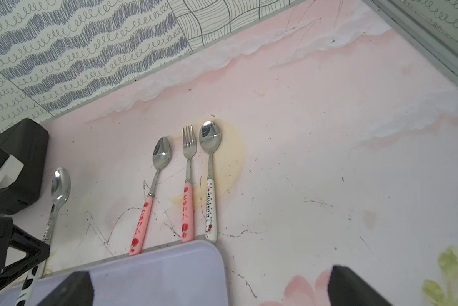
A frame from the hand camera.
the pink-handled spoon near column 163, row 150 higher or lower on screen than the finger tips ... higher
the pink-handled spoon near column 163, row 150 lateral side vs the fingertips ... left
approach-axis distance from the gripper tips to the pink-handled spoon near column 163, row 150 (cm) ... 30.6
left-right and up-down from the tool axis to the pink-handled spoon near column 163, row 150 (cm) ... 7.6 to the left; 12.2 down
